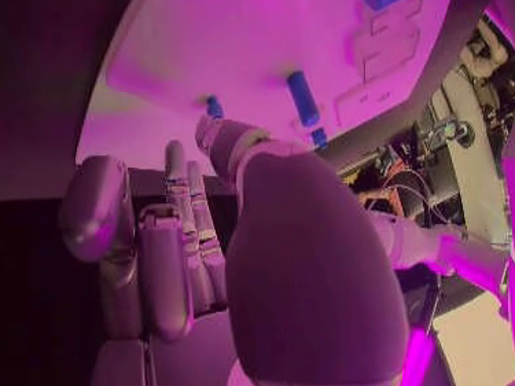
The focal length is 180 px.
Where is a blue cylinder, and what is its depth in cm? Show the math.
Location: (297, 84)
Edges: (294, 74), (313, 125)
Size in the image = sqrt((313 - 294)**2 + (125 - 74)**2) = 54 px
True size ~ 4.2 cm
Depth = focal length * true size / size in the image = 180 * 4.2 / 54 = 14.0 cm
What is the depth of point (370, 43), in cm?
11.8
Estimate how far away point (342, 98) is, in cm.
20.8
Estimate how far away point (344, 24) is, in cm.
11.0
